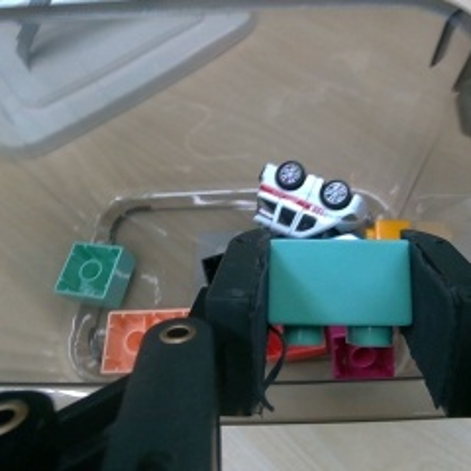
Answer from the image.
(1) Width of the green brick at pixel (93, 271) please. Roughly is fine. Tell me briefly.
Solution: That'd be about 4 cm.
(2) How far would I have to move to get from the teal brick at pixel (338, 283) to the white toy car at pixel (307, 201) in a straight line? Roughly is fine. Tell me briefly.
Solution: It's about 15 cm.
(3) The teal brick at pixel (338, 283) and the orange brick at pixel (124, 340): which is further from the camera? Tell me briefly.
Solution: The more distant is the orange brick.
